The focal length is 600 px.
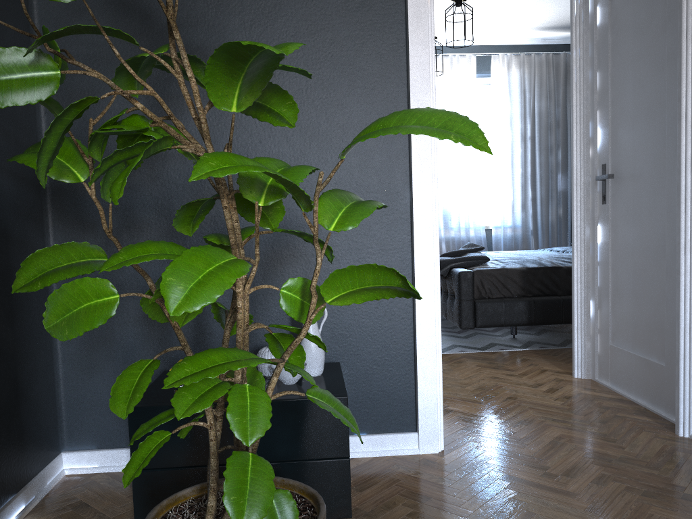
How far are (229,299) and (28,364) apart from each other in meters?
0.71

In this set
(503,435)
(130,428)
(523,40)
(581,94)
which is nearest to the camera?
(130,428)

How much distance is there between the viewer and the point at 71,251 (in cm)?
136

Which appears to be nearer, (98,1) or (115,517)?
(115,517)

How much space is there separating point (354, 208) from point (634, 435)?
1844 millimetres

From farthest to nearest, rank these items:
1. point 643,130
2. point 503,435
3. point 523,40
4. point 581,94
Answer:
point 523,40
point 581,94
point 643,130
point 503,435

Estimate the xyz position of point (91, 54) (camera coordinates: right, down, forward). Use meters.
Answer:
(-0.93, -0.78, 2.19)

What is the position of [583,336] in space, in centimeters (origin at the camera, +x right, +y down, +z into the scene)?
(132, 38, 333)

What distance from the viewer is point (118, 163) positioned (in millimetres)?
1198

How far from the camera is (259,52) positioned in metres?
1.06

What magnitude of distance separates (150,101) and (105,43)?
258mm

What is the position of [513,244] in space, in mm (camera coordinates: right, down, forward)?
(1950, -280, 6957)

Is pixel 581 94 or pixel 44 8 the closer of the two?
pixel 44 8

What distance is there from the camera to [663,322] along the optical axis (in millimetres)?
2676

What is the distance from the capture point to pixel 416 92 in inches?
88.0

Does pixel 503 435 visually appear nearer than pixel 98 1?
No

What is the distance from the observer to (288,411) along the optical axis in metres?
1.79

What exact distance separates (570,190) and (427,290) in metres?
5.34

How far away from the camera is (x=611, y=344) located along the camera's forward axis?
10.3ft

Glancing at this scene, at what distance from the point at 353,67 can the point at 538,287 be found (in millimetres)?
2552

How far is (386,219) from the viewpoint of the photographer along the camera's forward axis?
230 centimetres

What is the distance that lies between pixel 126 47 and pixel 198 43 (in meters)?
0.26

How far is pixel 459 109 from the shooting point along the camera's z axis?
6794 mm
